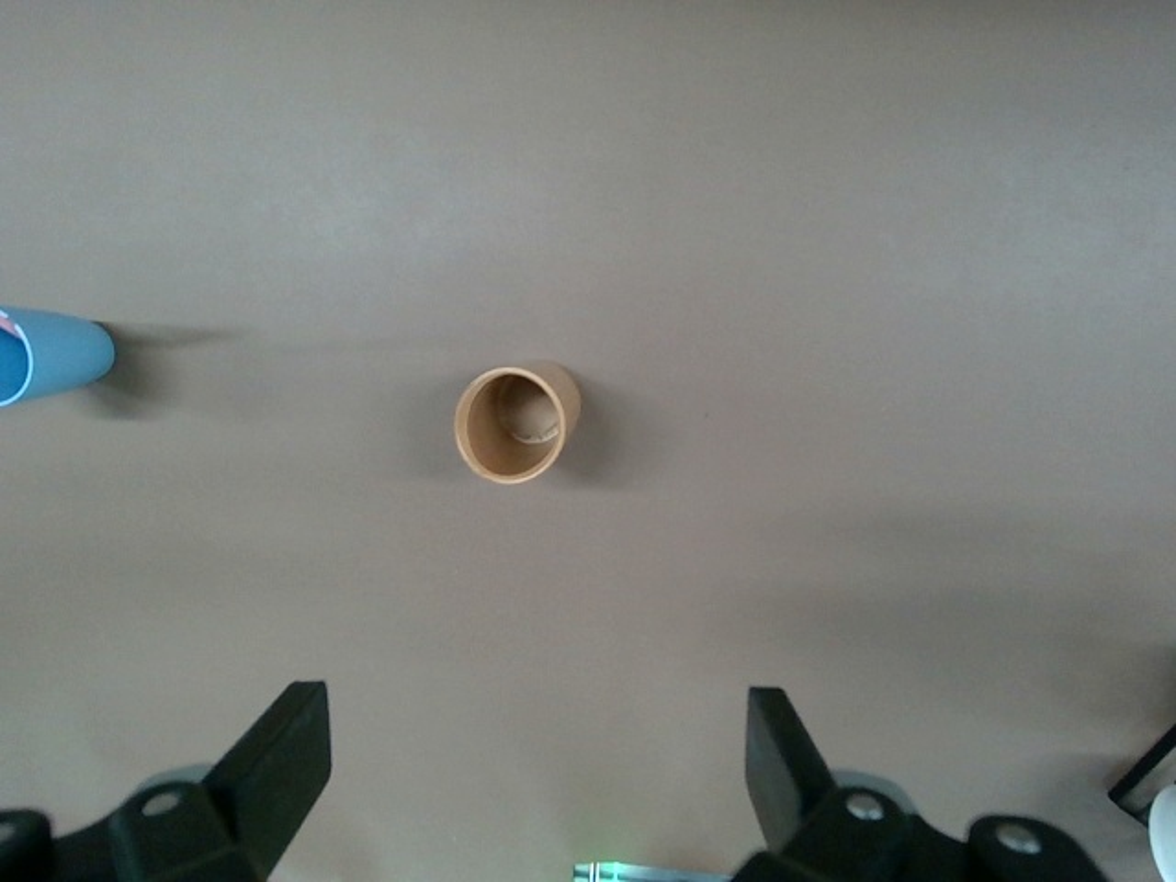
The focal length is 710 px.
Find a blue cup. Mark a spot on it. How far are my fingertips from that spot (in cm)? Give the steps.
Where the fingertips would meet: at (545, 702), depth ≈ 16.4 cm
Blue cup: at (52, 357), depth ≈ 57.0 cm
Ahead = object depth - fingertip depth = 57.0 - 16.4 = 40.6 cm
Right of the fingertips ≈ -42.7 cm
Down from the fingertips ≈ -13.0 cm
Straight-line distance = sqrt(ahead^2 + right^2 + down^2) = sqrt(40.6^2 + (-42.7)^2 + (-13.0)^2) = 60.3 cm
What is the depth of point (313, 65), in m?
0.588
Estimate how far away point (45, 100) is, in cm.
60.9
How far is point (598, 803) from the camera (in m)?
0.712
